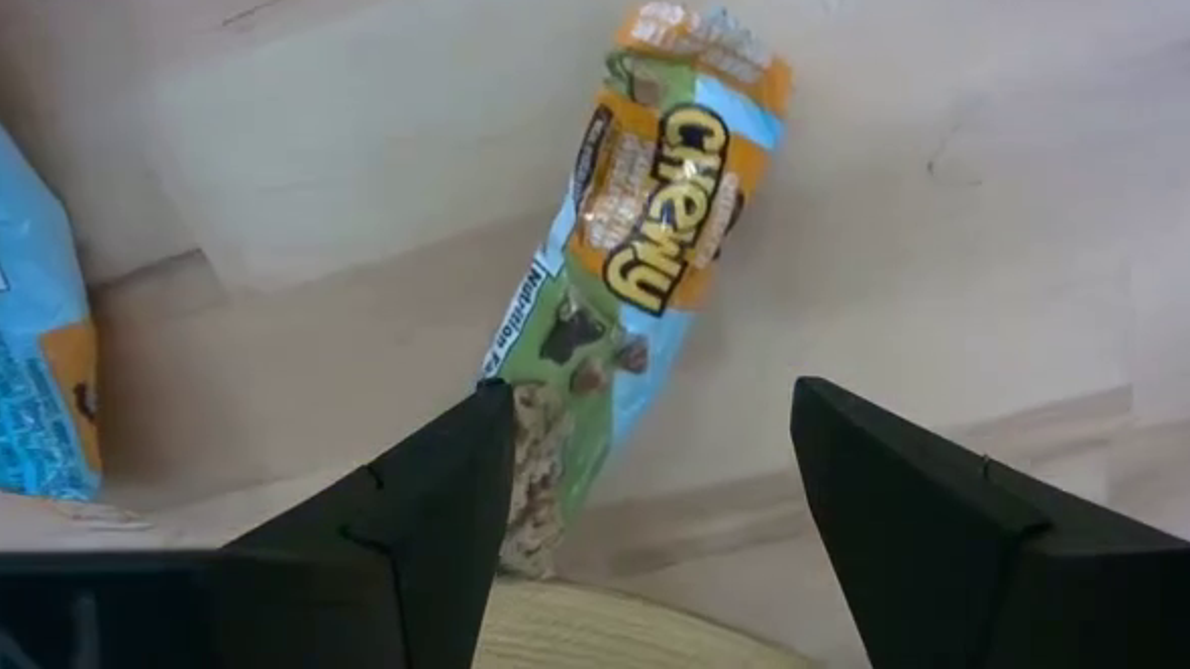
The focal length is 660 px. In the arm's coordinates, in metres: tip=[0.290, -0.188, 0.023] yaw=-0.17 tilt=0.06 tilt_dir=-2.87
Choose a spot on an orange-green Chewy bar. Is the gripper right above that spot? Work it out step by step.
Orange-green Chewy bar: pixel (641, 265)
Spot straight below the gripper: (667, 390)
Error right in the image: about -0.005 m
Error up in the image: about 0.022 m
Image right, in the arm's axes = (cos(yaw), sin(yaw)) = (cos(-0.17), sin(-0.17)) = (0.986, -0.169)
Image up, in the arm's axes = (-sin(yaw), cos(yaw)) = (0.169, 0.986)
Move = error right * image right + error up * image up = -0.005 * (0.986, -0.169) + 0.022 * (0.169, 0.986) = (-0.001, 0.023) m
New position = tip + move = (0.290, -0.188) + (-0.001, 0.023) = (0.289, -0.165) m
Distance to move = sqrt((-0.001)^2 + 0.023^2) = 0.023 m
Lined up (within 0.02 m)? 0.023 >= 0.02, so no
